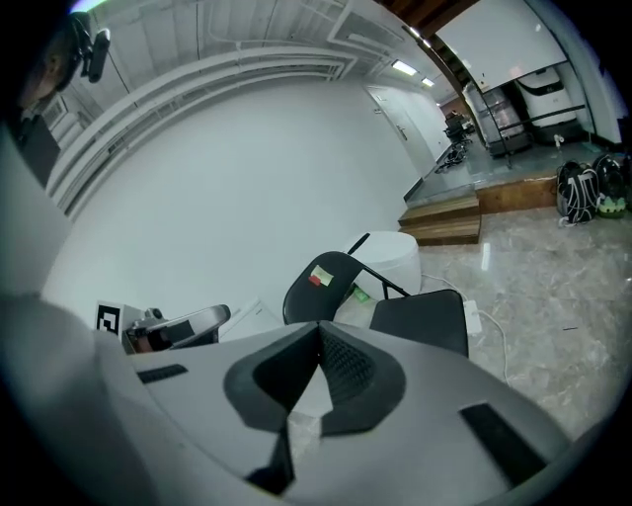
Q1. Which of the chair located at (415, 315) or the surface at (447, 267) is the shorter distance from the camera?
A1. The chair located at (415, 315).

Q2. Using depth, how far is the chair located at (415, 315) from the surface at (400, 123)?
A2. 3.53m.

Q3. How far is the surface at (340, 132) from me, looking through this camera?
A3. 1.62m.

